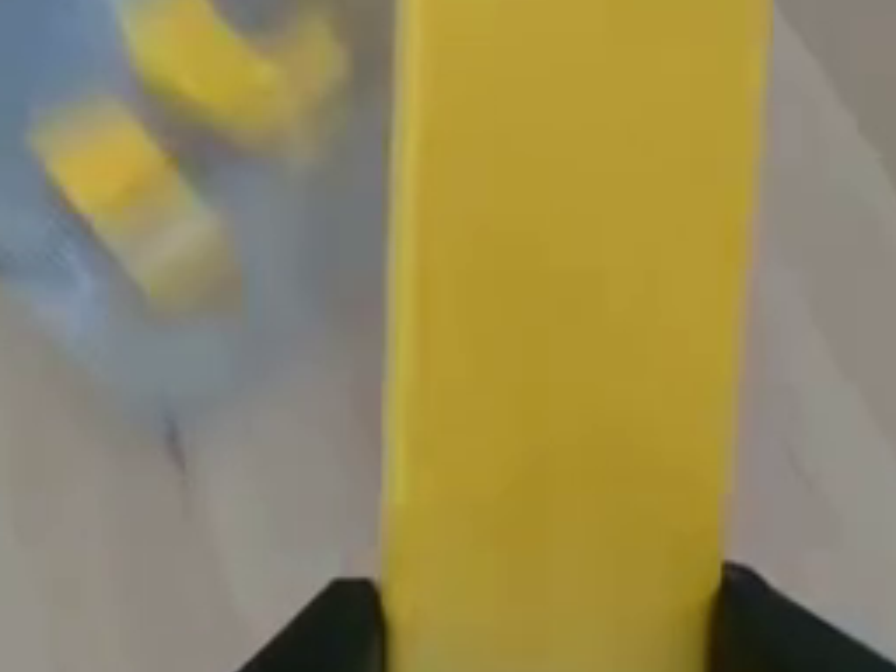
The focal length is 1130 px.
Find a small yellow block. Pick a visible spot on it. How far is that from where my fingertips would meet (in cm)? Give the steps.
Where the fingertips would meet: pixel (542, 632), depth ≈ 10.9 cm
Small yellow block: pixel (113, 173), depth ≈ 35.3 cm
Forward = object depth − fingertip depth = 35.3 − 10.9 = 24.4 cm
Right of the fingertips ≈ -11.1 cm
Down from the fingertips ≈ -10.2 cm
Distance = √(forward² + right² + down²) = √(24.4² + (-11.1)² + (-10.2)²) = 28.7 cm
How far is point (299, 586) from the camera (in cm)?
29.7
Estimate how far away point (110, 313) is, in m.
0.330
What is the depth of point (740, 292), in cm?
9.5
